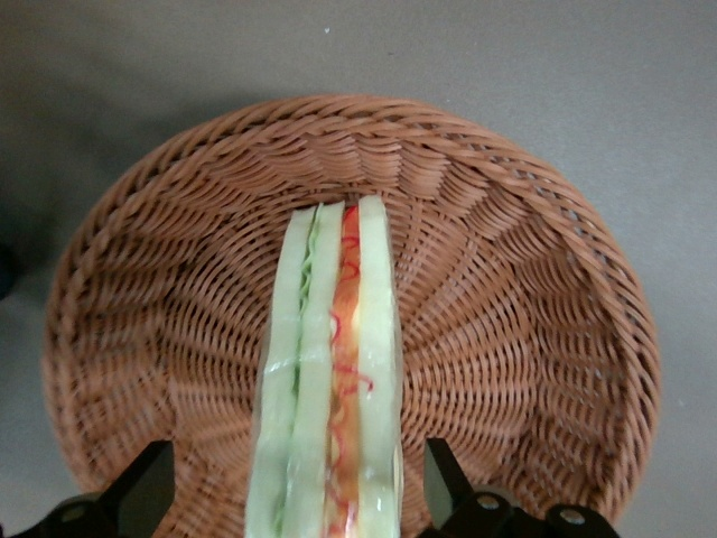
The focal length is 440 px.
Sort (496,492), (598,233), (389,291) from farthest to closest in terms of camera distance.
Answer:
(598,233), (389,291), (496,492)

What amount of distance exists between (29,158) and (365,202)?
0.178m

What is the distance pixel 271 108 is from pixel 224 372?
140 mm

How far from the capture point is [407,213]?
0.207 m

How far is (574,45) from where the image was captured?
200 mm

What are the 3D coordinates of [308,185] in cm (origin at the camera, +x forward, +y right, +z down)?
(20.2, -2.5, -4.2)

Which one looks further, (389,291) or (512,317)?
(512,317)

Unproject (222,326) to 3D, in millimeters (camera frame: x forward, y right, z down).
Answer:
(230, -74, 28)

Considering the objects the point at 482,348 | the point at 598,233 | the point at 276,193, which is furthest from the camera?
the point at 482,348

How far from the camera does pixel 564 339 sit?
0.707ft

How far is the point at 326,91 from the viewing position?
0.679 ft

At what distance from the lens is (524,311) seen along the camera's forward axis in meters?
0.223

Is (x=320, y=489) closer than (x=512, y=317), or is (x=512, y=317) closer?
(x=320, y=489)

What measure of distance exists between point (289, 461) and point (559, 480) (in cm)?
16.2

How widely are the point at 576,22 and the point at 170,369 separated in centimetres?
26.5

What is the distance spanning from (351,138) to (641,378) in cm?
16.9

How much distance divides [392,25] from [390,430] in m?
0.176

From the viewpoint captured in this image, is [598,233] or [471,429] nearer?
[598,233]

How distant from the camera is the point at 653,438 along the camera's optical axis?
0.661 feet

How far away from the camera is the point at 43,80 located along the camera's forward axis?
211 mm

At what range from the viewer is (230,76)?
0.208 metres

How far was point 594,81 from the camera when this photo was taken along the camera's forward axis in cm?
20.3

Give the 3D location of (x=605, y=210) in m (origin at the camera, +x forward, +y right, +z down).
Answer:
(0.218, 0.123, -0.033)
